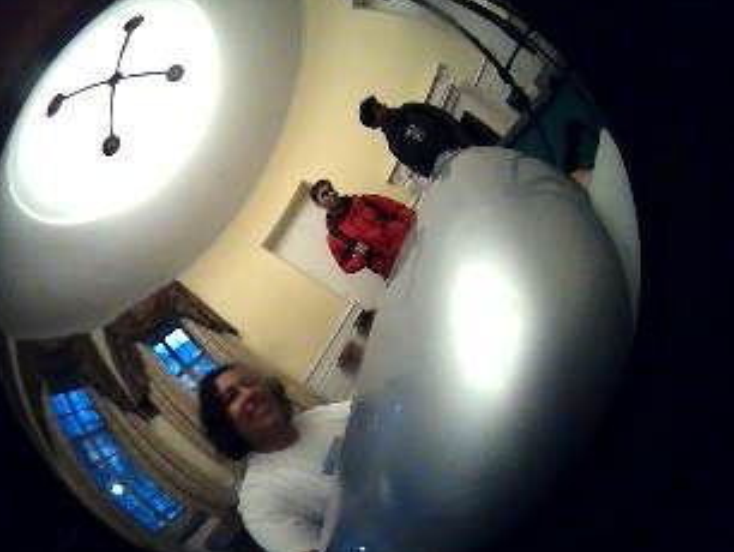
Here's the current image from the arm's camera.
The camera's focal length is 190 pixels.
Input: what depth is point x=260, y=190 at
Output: 2.78 m.
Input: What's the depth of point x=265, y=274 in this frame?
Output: 2.66 m.
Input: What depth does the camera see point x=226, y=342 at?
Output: 1.92 m.
